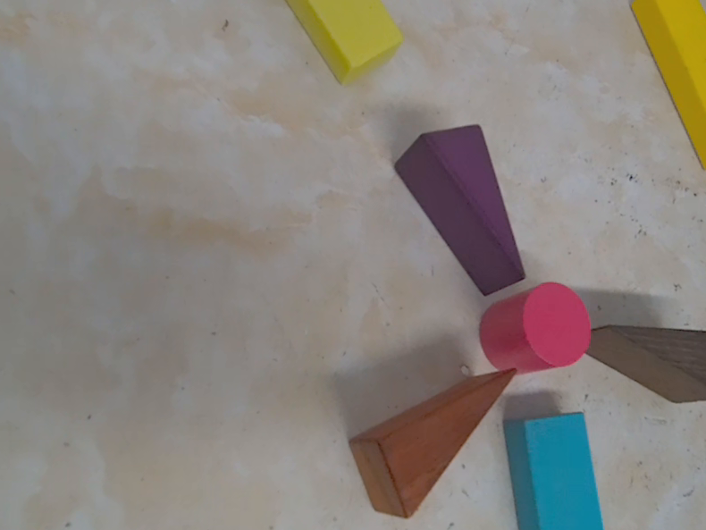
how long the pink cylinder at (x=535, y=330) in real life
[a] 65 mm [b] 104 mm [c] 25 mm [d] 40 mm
[d]
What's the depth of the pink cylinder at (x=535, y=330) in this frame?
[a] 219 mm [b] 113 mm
[a]
